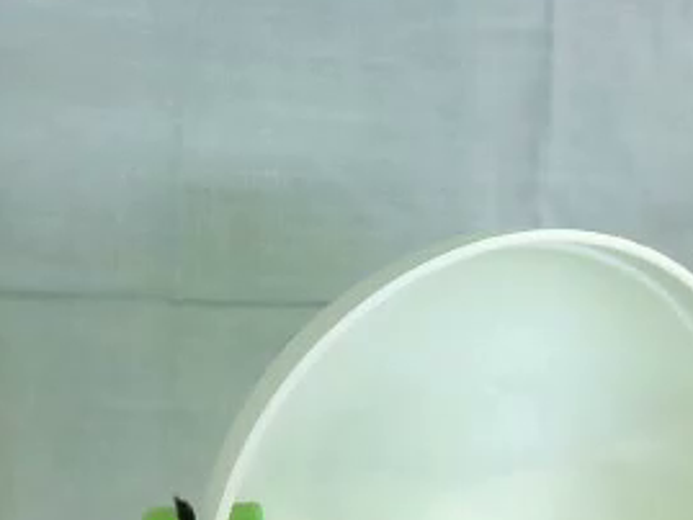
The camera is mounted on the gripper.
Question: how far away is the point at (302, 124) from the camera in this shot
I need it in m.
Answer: 0.255 m

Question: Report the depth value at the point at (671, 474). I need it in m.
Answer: 0.190 m

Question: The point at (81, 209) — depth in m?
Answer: 0.240 m

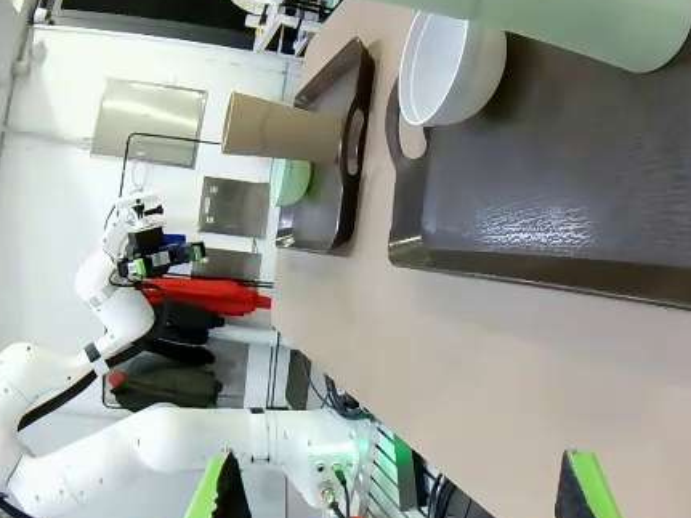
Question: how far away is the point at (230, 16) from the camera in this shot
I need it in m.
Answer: 4.379 m

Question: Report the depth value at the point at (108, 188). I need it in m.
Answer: 4.072 m

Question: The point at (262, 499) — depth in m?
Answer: 4.242 m

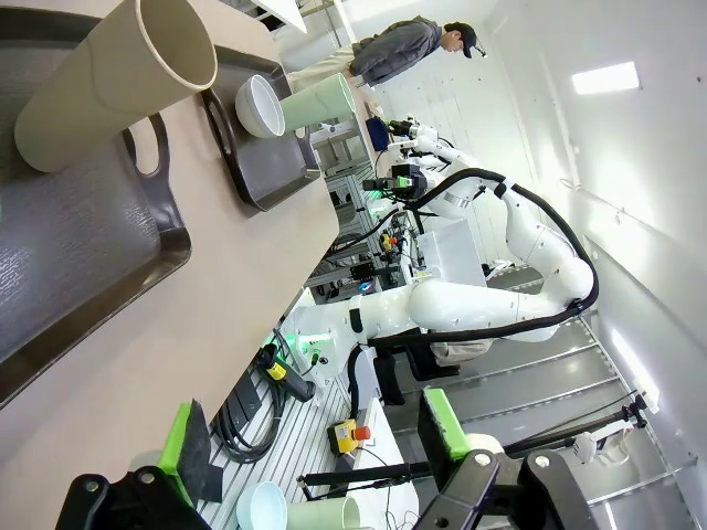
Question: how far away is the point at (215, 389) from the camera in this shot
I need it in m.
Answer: 0.423 m

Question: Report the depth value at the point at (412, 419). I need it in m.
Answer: 3.651 m

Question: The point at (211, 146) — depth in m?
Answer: 0.538 m

